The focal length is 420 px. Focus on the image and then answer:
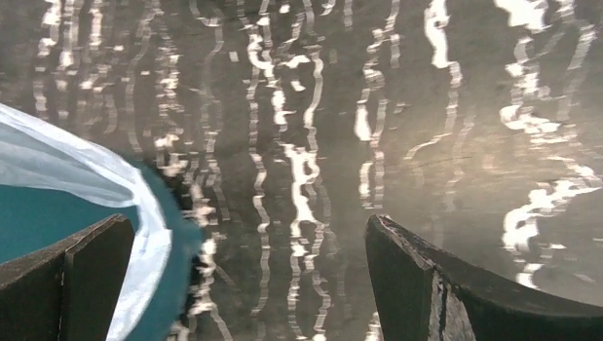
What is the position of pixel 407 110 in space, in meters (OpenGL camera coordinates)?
(0.076, 0.043, -0.314)

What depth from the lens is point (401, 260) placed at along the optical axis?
114 mm

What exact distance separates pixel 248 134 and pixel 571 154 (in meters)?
0.231

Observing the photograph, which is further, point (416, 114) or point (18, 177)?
point (416, 114)

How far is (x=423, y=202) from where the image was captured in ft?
1.002

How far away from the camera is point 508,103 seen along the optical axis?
0.290m

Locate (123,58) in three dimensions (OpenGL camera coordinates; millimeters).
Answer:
(-184, 115, -423)

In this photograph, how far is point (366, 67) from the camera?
32.7cm

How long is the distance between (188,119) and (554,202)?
294 mm

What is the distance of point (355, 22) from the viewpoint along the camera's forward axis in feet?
1.092

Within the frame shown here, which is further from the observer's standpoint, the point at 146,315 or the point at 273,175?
the point at 273,175

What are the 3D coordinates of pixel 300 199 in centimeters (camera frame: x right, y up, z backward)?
(-0.2, -2.3, -34.0)

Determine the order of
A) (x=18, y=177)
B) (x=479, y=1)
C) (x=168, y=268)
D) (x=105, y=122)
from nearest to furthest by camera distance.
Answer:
(x=18, y=177) < (x=479, y=1) < (x=168, y=268) < (x=105, y=122)

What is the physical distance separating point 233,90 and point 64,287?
291 millimetres

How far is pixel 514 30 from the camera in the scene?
291mm

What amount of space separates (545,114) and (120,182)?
0.264 meters

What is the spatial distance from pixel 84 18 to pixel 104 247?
1.378 ft

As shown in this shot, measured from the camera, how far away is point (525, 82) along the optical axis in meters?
0.287

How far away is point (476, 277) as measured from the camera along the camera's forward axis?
0.093m

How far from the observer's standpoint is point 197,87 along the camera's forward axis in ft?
1.263

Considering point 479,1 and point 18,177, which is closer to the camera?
point 18,177

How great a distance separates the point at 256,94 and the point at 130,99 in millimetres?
146

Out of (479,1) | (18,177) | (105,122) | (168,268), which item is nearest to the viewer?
(18,177)
